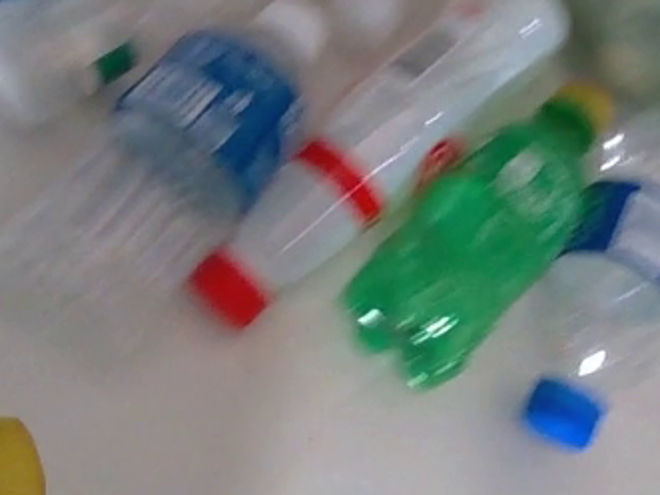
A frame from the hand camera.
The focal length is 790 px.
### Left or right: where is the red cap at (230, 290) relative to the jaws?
left

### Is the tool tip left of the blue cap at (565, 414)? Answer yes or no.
yes

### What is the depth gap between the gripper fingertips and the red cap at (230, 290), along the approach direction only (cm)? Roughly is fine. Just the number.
17

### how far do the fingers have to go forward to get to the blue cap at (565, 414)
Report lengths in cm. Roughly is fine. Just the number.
17

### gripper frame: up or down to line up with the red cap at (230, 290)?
down

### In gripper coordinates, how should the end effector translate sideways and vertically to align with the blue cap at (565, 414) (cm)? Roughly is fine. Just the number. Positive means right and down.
6, 15

